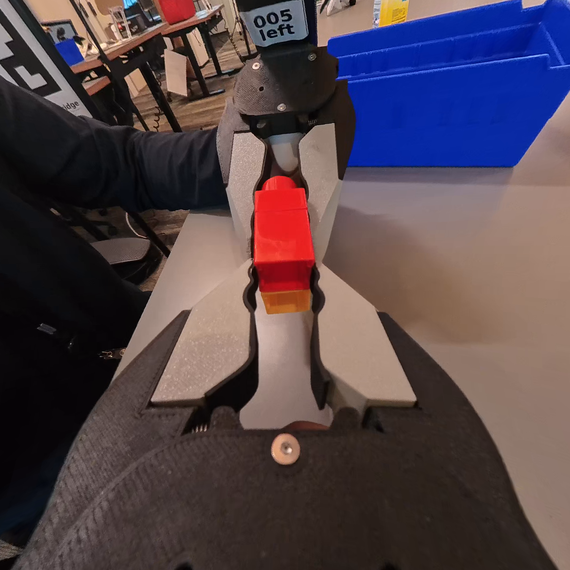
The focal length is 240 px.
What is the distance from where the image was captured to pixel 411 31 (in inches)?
13.56

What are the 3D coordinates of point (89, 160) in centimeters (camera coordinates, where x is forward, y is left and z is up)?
(32.9, 26.9, 17.2)

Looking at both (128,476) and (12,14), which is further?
(12,14)

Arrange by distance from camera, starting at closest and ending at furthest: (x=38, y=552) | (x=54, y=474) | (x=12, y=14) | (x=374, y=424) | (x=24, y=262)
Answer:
1. (x=38, y=552)
2. (x=374, y=424)
3. (x=24, y=262)
4. (x=54, y=474)
5. (x=12, y=14)

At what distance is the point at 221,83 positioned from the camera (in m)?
3.723

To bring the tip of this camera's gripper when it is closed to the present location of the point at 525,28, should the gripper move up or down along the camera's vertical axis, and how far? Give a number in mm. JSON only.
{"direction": "up", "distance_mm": 313}

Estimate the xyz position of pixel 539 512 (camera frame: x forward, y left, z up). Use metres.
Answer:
(0.123, -0.132, -0.117)

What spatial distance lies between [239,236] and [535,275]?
24.0 cm

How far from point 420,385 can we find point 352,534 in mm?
40

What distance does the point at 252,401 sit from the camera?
0.611ft

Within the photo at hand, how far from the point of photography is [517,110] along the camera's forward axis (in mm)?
228

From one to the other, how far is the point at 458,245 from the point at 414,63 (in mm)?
335

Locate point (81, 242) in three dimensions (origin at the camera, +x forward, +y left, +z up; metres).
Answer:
(0.339, 0.288, 0.061)

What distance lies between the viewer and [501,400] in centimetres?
15.4

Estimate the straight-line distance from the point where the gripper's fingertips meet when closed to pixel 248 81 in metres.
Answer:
0.137

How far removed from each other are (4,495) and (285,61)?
49.3cm

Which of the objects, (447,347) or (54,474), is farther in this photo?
(54,474)

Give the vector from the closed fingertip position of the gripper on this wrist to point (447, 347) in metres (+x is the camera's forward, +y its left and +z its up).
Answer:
(0.026, -0.122, -0.061)

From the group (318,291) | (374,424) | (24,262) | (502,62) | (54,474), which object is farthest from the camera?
(54,474)

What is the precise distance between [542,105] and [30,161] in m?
0.555

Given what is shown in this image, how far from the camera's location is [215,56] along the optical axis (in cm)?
368.0

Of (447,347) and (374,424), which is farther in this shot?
(447,347)

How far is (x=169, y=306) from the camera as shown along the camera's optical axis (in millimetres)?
262

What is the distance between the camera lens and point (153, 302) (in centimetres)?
27.0

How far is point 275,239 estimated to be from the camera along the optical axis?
0.420 feet

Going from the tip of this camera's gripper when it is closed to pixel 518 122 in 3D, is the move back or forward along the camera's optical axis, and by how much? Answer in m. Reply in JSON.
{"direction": "forward", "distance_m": 0.084}

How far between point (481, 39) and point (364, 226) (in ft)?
1.073
